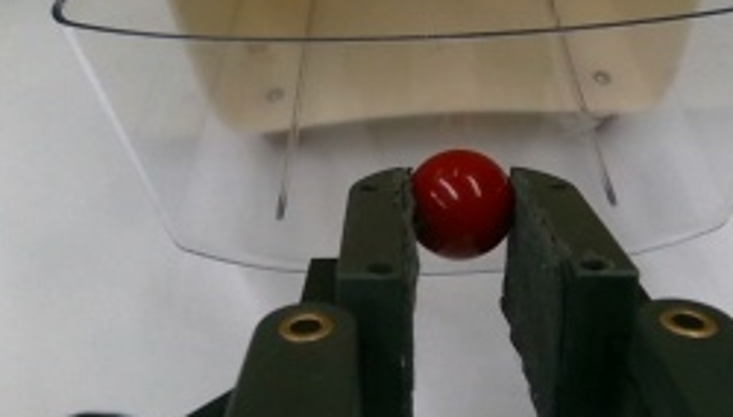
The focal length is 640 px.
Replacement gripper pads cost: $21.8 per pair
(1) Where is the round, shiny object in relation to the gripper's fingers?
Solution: Between the two fingertips
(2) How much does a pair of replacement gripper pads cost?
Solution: A pair of replacement gripper pads costs $21.8.
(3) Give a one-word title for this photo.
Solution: Grasp
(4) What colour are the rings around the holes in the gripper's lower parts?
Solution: Gold or brass
(5) The red ball knob seen at (461, 204) is how far from the camera? Answer in mm.
Solution: 96 mm
